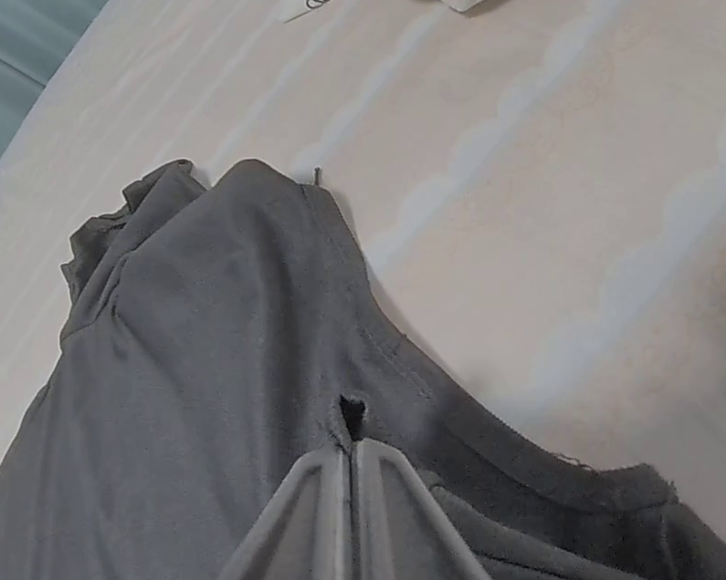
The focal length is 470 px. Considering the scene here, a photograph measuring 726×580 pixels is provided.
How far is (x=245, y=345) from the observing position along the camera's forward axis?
192mm

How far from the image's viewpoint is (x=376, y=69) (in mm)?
223

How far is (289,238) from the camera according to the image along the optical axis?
7.60 inches

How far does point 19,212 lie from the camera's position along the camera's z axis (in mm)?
606

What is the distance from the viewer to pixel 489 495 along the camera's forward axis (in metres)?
0.13

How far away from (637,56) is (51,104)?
1.03 m

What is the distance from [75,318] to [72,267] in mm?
51

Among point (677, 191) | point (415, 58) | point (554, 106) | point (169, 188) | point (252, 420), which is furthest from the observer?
point (169, 188)

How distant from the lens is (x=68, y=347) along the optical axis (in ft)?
0.96

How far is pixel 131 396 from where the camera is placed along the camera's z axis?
246 millimetres

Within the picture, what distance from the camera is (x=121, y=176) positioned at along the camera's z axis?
379 mm

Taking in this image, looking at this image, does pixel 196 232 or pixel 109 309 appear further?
pixel 109 309

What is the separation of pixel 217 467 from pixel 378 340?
0.304 feet

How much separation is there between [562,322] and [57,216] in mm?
518

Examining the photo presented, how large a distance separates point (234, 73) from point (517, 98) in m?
0.23

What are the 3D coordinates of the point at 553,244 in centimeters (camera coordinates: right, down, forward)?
(6.1, -1.3, 14.7)

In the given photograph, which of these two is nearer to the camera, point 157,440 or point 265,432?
point 265,432

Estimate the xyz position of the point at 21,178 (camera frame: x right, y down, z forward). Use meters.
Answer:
(-0.614, -0.181, 0.712)

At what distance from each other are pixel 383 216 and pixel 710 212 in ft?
0.39

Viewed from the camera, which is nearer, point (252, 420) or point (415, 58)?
point (252, 420)

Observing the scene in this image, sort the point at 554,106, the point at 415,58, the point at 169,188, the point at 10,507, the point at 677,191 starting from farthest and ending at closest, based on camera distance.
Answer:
the point at 10,507 → the point at 169,188 → the point at 415,58 → the point at 554,106 → the point at 677,191

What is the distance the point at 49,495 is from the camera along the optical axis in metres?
0.27

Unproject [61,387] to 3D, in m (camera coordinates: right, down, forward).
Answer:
(-0.204, 0.073, 0.291)
